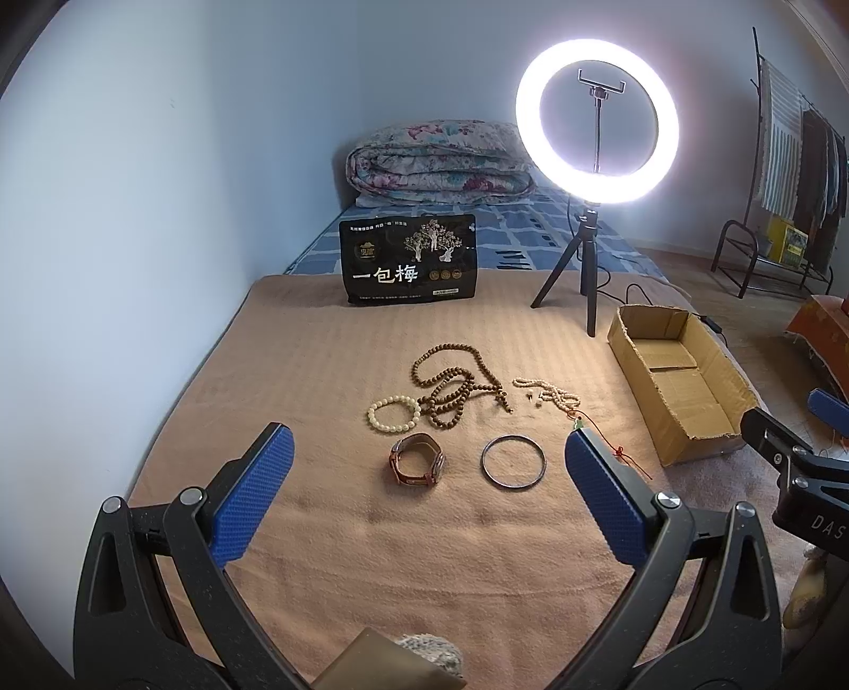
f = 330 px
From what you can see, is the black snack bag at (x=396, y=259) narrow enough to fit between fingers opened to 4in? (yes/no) no
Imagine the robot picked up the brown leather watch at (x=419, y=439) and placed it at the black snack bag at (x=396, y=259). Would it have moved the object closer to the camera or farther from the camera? farther
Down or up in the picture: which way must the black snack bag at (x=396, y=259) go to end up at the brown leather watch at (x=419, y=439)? down
